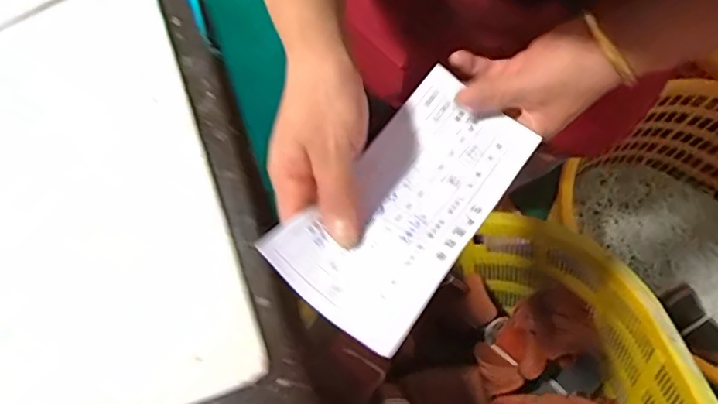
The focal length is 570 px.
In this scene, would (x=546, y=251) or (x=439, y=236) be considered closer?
(x=439, y=236)

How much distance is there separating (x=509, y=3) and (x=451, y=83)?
0.108 m

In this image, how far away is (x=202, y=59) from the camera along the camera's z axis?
0.458 m

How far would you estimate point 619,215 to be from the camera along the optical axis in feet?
3.837

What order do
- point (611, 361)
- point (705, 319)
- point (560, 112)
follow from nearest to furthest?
1. point (560, 112)
2. point (611, 361)
3. point (705, 319)

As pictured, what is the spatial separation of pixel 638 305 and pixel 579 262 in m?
0.096

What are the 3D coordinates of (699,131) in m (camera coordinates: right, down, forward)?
(0.625, -0.130, 1.044)

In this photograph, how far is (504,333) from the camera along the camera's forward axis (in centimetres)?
81.0

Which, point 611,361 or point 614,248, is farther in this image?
point 614,248

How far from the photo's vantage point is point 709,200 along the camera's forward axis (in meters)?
1.167

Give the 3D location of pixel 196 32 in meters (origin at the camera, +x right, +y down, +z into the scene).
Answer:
(-0.132, -0.137, 0.463)

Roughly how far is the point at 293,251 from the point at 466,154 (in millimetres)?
151

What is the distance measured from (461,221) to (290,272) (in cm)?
12.1

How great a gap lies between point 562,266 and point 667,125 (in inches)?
18.55

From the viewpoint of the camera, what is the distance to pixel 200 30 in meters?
0.463

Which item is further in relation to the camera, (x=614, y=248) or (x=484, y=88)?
(x=614, y=248)

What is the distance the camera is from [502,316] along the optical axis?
87.3 centimetres

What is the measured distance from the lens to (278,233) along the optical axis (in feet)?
1.088

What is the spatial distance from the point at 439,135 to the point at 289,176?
12.7 centimetres

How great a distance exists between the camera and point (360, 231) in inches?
13.95

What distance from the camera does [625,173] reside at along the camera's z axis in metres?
1.182

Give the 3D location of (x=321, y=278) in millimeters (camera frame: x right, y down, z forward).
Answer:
(-22, 44, 329)

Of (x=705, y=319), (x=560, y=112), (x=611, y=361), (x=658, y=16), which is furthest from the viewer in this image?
(x=705, y=319)
